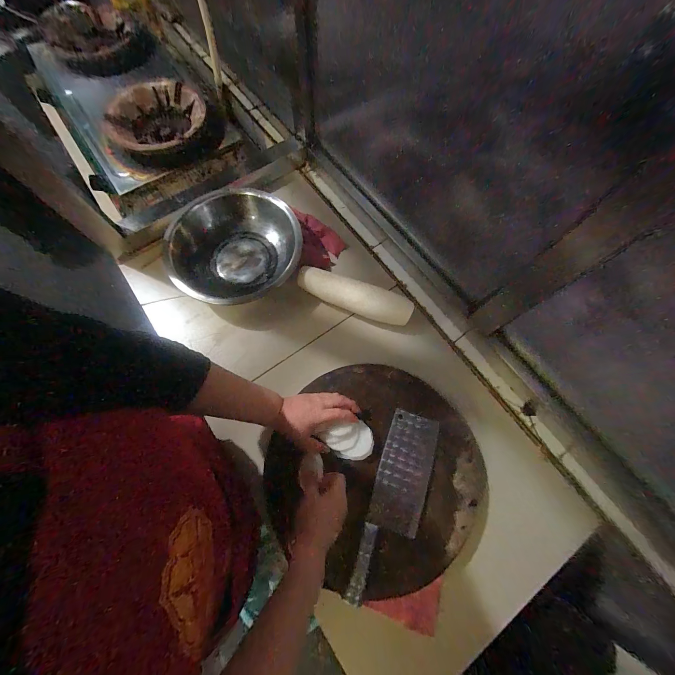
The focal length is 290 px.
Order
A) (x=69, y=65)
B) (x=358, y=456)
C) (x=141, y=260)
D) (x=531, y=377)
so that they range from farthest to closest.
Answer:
(x=69, y=65) → (x=141, y=260) → (x=531, y=377) → (x=358, y=456)

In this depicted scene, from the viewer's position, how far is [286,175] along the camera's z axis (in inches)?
29.76

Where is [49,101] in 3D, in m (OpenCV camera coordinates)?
(-0.886, -0.729, 0.882)

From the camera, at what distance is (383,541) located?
0.475 meters

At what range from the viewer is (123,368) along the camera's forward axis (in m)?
0.398

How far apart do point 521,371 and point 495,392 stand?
0.220 feet

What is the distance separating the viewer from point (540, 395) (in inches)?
22.81

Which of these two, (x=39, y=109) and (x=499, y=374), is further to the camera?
(x=39, y=109)

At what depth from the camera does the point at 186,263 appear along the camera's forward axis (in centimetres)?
67.1

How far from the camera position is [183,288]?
1.898 feet

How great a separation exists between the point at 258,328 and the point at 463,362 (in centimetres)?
45.4

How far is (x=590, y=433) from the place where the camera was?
549 millimetres

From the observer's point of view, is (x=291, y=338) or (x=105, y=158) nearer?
(x=291, y=338)

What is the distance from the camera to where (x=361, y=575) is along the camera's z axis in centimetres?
44.8

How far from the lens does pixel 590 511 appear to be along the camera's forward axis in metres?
0.526

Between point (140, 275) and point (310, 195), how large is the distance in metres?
0.448

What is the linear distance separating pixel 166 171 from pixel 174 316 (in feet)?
1.274

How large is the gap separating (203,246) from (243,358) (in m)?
0.290

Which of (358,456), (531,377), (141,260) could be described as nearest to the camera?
(358,456)

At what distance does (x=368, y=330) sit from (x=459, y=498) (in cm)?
35.3

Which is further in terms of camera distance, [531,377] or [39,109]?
[39,109]

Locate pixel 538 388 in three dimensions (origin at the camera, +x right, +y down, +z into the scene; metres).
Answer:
(0.408, 0.103, 0.580)

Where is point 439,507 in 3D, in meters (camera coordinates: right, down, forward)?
(0.177, 0.295, 0.497)
